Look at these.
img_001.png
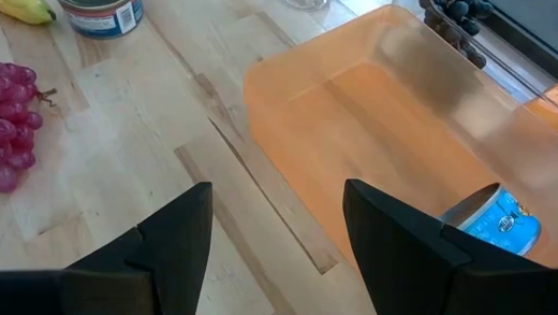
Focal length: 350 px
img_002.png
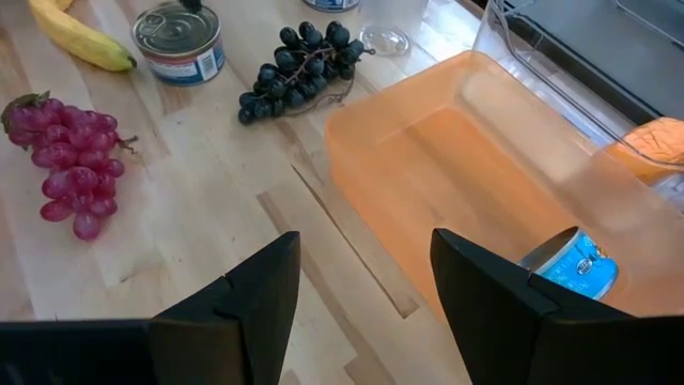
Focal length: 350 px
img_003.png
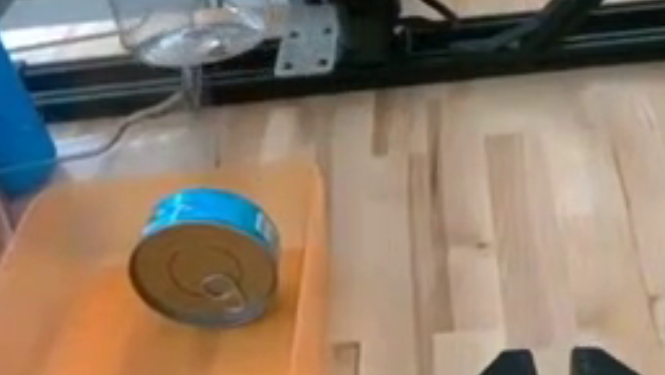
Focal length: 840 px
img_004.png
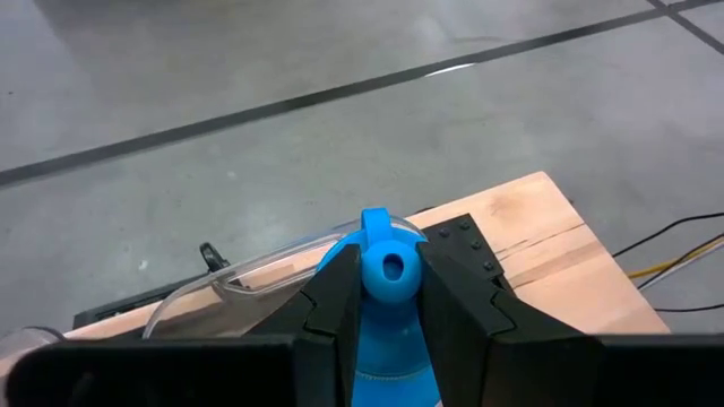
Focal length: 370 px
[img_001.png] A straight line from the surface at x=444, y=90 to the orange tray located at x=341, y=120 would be 101 millimeters long.
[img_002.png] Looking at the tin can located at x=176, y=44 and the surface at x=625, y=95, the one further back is the surface at x=625, y=95.
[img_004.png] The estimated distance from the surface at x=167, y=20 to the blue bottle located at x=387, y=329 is 2415 millimeters.
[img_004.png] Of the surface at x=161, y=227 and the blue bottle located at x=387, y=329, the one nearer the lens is the blue bottle located at x=387, y=329.
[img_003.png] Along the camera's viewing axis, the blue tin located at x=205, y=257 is 505 millimeters out.
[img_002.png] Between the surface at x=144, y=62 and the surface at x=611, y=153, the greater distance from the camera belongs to the surface at x=144, y=62.
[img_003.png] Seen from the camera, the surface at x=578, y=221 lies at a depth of 549 millimeters.
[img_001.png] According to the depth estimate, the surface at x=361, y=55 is 371 millimeters from the camera.
